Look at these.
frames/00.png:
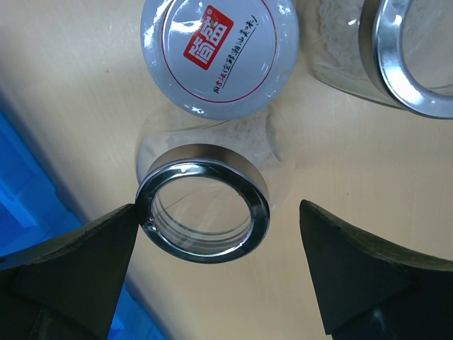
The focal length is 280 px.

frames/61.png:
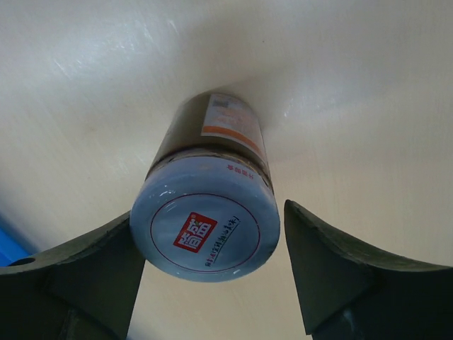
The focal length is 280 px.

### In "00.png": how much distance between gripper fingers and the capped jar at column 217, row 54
7.7 cm.

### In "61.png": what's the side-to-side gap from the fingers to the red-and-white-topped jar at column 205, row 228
Should be 0.3 cm to the left.

